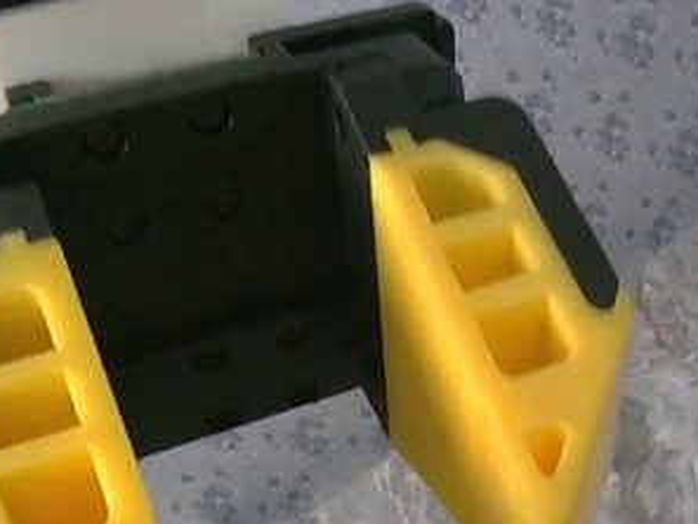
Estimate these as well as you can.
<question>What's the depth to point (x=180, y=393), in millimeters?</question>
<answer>166 millimeters.</answer>
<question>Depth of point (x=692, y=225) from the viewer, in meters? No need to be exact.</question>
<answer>0.94 meters.</answer>
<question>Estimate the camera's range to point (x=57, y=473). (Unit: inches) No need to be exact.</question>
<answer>4 inches.</answer>
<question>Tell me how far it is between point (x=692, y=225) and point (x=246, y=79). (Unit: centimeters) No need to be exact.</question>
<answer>88 centimeters.</answer>
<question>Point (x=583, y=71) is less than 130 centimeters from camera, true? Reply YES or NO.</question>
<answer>YES.</answer>
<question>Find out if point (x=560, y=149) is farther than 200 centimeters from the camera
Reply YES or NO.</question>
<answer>NO.</answer>
